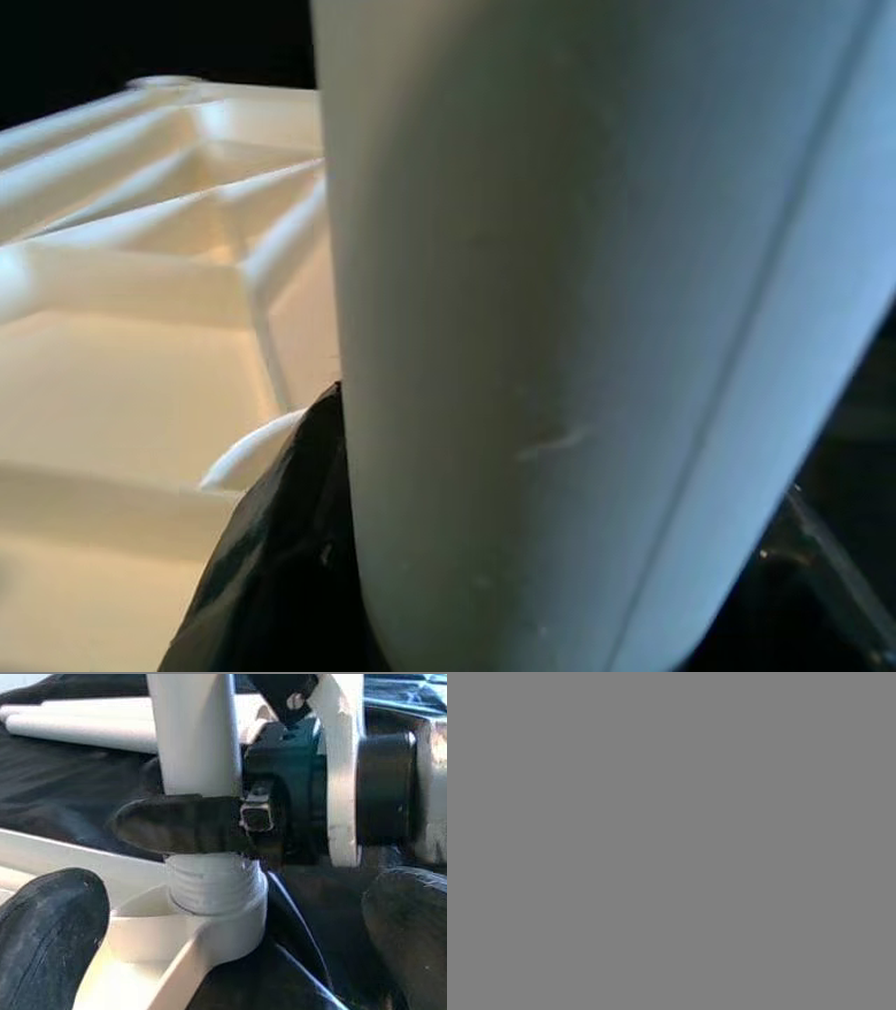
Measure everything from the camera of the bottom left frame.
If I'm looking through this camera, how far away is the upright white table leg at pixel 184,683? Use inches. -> 7.1in
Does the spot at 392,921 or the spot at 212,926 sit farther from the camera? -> The spot at 212,926
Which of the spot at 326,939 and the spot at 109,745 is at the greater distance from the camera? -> The spot at 109,745
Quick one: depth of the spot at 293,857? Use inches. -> 8.0in
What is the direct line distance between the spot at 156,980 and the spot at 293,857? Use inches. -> 3.6in
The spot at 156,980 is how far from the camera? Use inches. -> 9.1in
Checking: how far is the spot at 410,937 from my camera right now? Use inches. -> 3.5in
